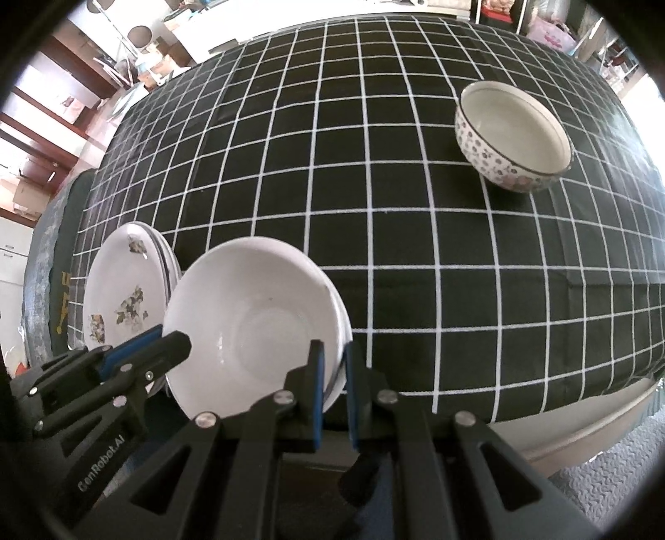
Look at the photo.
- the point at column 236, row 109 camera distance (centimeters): 25.2
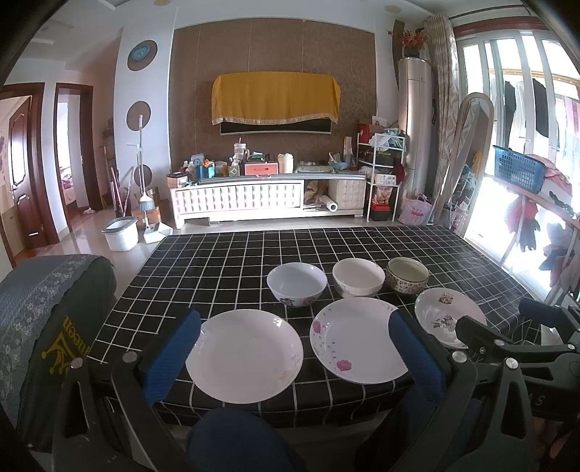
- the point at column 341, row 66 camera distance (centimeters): 165.4
